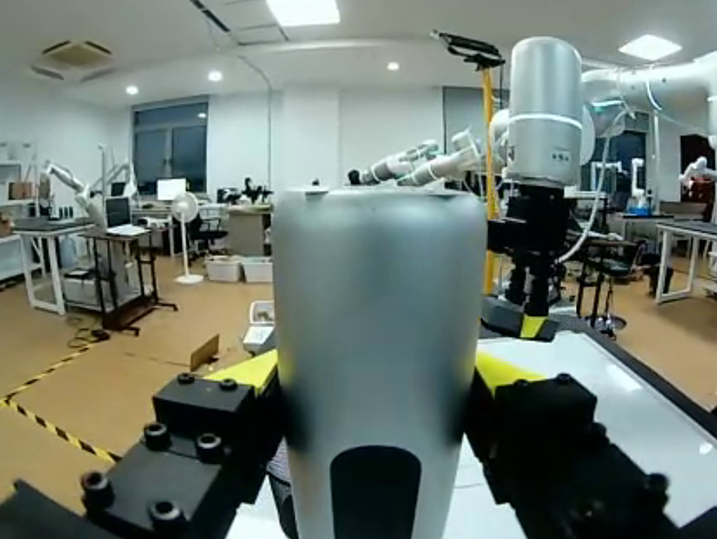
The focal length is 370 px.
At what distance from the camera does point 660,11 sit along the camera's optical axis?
67.08 inches

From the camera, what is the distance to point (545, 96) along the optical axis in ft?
1.172

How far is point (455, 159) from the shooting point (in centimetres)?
162.0

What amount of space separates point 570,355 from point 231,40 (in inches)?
159.33

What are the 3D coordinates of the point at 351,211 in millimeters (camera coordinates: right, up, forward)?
(-1, 12, 75)

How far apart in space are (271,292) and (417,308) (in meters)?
3.548

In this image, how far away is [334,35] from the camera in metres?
3.280

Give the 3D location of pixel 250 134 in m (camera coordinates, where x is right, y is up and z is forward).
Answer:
(-1.634, 1.966, 5.055)

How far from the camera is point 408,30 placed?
10.274 ft

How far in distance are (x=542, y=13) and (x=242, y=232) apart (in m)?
3.922

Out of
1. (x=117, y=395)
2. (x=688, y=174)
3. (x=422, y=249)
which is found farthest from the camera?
(x=688, y=174)

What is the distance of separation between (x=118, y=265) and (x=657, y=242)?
613.6 centimetres

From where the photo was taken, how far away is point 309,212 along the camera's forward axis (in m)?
0.079

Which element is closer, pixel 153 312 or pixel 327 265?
pixel 327 265

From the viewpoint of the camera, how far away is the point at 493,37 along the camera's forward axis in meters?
3.119

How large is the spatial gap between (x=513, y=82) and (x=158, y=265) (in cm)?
492.4

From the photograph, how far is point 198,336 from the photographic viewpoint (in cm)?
244.7

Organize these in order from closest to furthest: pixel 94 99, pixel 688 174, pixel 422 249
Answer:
1. pixel 422 249
2. pixel 688 174
3. pixel 94 99

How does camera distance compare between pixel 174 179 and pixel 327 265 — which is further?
pixel 174 179

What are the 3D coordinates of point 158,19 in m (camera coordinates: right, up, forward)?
(-1.875, 2.161, 2.389)

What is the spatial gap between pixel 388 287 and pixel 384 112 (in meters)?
5.217

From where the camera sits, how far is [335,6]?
101.19 inches
